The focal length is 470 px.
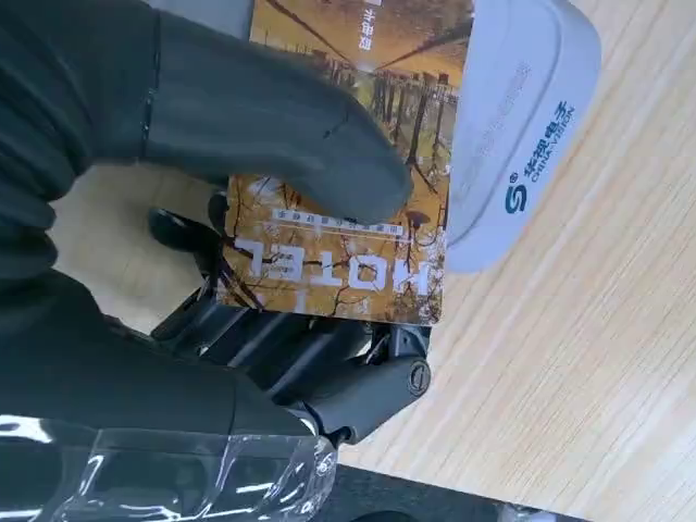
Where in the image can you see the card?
(345,259)

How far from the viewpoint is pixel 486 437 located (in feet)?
0.70

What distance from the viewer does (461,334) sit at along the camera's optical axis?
0.19 metres

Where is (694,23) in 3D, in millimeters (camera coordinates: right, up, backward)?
(122, 84, -155)

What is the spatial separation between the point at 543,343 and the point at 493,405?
3.6 centimetres

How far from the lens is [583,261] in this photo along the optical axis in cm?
18.6

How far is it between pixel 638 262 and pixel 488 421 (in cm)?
9.6

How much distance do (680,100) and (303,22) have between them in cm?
14.3

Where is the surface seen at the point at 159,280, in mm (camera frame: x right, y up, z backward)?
(-64, -7, -166)

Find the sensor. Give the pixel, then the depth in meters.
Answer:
(522, 131), 0.140 meters

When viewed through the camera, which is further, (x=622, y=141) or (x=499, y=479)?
(x=499, y=479)

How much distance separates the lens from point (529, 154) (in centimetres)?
14.4

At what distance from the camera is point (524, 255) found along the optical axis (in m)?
0.18

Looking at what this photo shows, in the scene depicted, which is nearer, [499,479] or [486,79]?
[486,79]

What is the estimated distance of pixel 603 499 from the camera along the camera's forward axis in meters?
0.26

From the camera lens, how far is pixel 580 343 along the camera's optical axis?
203mm

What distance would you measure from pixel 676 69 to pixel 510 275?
0.10 metres

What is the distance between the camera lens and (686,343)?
21.5 centimetres
